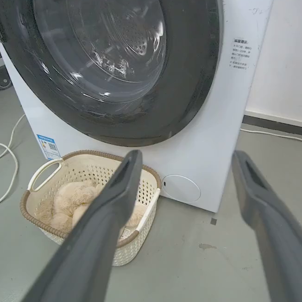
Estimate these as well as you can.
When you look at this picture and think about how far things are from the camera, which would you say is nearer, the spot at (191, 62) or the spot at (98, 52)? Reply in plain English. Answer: Pretty sure it's the spot at (191, 62).
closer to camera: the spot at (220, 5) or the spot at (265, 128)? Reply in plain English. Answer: The spot at (220, 5) sits closer.
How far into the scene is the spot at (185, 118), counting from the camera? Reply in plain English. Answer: 41.6cm, roughly.
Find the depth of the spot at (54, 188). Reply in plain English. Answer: 63.9cm, roughly.
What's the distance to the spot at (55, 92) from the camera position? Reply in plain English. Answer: About 55.3cm.
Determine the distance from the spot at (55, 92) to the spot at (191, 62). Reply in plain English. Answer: It comes to 34.4cm.
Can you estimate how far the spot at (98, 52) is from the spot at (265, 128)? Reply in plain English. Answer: Around 77.7cm.
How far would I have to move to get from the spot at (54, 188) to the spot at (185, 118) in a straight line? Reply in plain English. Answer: 41.9cm or so.
